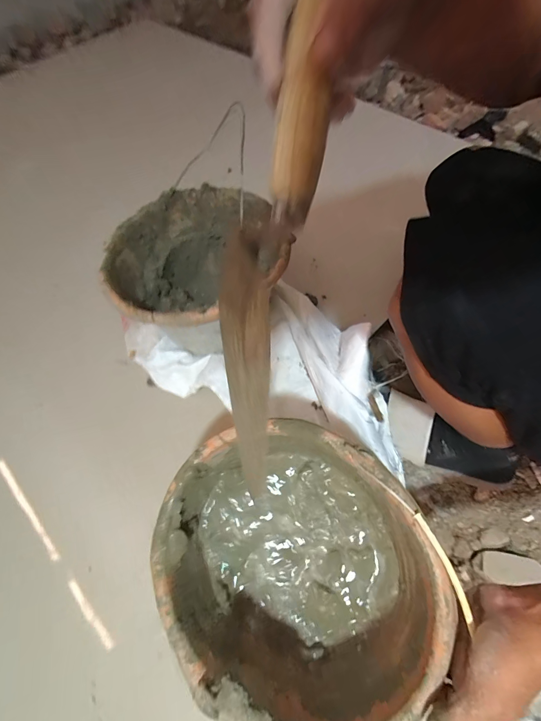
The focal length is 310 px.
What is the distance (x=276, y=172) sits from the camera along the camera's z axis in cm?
18.5

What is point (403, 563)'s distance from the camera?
336mm

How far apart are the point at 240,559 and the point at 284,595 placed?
66 mm

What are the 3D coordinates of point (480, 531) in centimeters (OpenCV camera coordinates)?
(32.9, 26.9, 48.9)

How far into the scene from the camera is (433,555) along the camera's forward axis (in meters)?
0.278

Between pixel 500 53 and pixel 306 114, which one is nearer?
pixel 306 114

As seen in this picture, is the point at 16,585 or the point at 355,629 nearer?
the point at 355,629

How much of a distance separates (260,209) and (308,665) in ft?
2.066

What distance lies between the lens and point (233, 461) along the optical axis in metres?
0.399

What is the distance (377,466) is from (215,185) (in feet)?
1.601

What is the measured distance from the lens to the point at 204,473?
1.192 feet

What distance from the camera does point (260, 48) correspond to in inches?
6.82

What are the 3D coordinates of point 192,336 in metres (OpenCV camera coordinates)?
(-0.135, -0.042, 0.539)

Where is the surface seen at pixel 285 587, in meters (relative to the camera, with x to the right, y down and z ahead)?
(0.018, 0.275, 0.377)

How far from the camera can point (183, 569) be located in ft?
1.111

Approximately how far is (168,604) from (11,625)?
0.395 m

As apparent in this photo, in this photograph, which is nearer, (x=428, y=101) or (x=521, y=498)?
(x=521, y=498)

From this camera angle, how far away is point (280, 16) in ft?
0.564

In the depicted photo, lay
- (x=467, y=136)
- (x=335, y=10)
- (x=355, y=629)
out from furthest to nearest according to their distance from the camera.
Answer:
(x=467, y=136)
(x=355, y=629)
(x=335, y=10)

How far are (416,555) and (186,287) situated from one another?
55.4 centimetres

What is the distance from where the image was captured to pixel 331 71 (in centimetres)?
17.0

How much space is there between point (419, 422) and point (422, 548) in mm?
242

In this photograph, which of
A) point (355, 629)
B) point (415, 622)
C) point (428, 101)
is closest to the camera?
point (415, 622)
